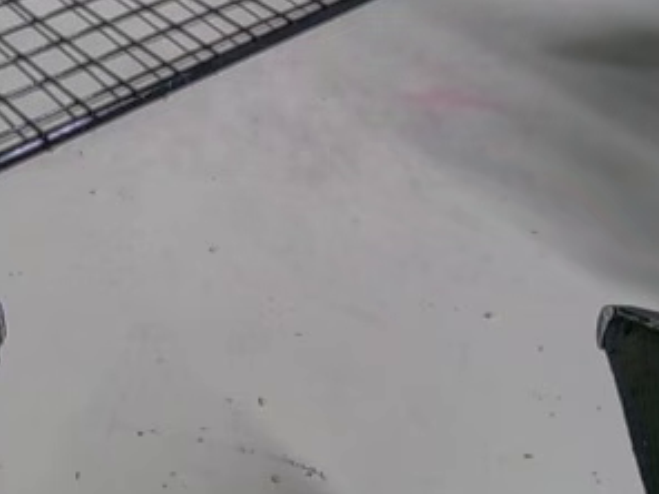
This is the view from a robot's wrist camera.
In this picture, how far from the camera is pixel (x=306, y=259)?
0.164 m
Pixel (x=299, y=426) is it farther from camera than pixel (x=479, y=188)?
No
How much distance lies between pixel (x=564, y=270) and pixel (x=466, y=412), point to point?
0.040 m
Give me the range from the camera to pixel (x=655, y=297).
0.166 m
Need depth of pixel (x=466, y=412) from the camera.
0.143 m
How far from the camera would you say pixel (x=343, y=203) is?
0.175 m
